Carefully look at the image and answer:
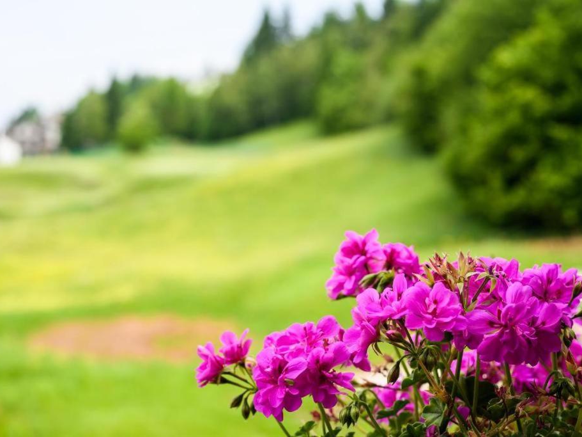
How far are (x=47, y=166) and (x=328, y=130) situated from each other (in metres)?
21.3

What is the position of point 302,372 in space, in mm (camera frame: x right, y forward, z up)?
(20, 1098, -268)

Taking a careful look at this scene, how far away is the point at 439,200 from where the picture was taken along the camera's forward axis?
890 inches

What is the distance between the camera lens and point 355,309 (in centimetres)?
112

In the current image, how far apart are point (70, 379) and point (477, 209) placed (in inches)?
583

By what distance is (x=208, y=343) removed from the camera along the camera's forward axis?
1.26 m

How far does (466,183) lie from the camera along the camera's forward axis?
20256mm

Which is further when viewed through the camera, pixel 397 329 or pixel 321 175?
pixel 321 175

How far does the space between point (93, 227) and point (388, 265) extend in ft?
84.9

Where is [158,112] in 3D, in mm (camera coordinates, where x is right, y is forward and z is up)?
(-13866, 65362, 11066)

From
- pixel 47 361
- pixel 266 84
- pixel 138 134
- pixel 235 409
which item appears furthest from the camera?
pixel 266 84

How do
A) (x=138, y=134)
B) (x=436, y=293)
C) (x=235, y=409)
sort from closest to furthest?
(x=436, y=293) < (x=235, y=409) < (x=138, y=134)

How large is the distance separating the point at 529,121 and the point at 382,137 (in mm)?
14667

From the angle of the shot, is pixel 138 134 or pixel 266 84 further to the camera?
pixel 266 84

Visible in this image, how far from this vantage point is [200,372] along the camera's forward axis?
1.26 meters

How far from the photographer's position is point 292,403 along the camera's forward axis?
1.11m

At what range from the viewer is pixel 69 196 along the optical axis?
3479 centimetres

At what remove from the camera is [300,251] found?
785 inches

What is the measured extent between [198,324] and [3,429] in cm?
835

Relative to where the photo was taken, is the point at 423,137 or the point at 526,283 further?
the point at 423,137

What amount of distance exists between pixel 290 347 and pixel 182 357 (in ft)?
33.5

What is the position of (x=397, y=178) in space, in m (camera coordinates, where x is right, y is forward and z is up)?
(4.42, 26.33, 1.65)

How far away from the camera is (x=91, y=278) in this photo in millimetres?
19800
